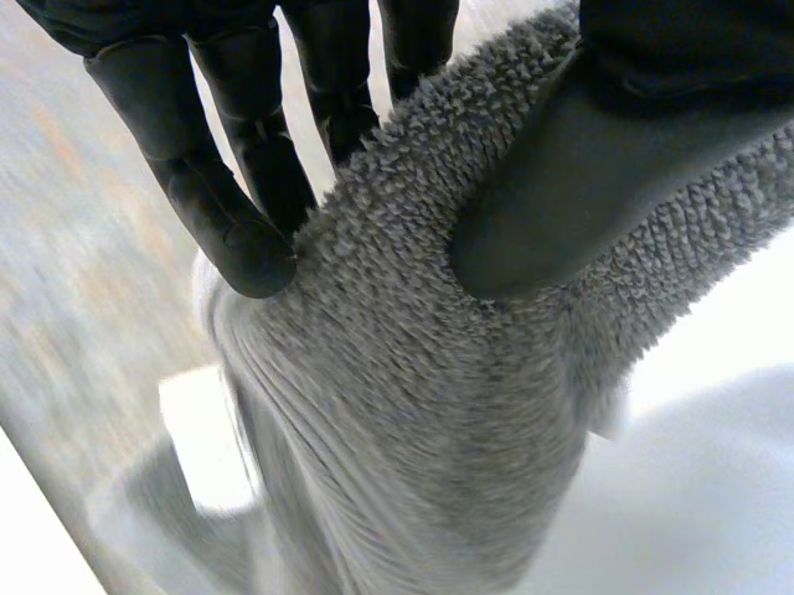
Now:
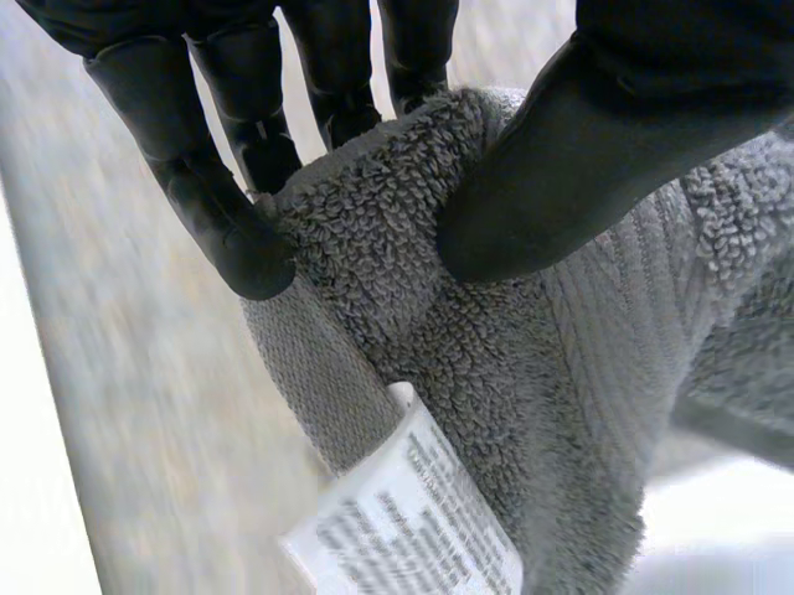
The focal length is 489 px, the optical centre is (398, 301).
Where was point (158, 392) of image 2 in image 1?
[100, 399]
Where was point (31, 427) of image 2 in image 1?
out of view
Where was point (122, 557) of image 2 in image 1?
[108, 545]
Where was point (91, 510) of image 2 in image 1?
[68, 514]
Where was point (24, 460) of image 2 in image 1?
out of view
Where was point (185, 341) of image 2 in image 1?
[113, 349]
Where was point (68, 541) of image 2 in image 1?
[53, 543]
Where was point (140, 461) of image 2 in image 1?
[101, 462]
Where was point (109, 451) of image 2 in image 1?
[70, 461]
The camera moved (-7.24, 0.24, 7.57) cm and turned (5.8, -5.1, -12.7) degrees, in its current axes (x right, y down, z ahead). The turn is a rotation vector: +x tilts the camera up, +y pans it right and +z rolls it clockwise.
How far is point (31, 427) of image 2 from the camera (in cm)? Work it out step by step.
In image 1: out of view, so can't triangulate
Depth by eye ≈ 53.2 cm
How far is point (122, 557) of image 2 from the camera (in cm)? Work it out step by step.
In image 1: (108, 545)
Lens distortion: small
Corrected for the turn = (108, 545) rotated by (-5.8, 5.1, 12.7) degrees = (101, 528)
Parallax in y = 528 − 557 = -29 px
Pixels from centre = 528 − 301 = 227 px
Depth = (focal length × move down − pixels from centre × move ahead) / parallax = (489 × 0.24 − 227 × 7.57) / (-29) = (117.36 − 1718.39) / (-29) = -1601.03 / (-29) = 55.2 cm
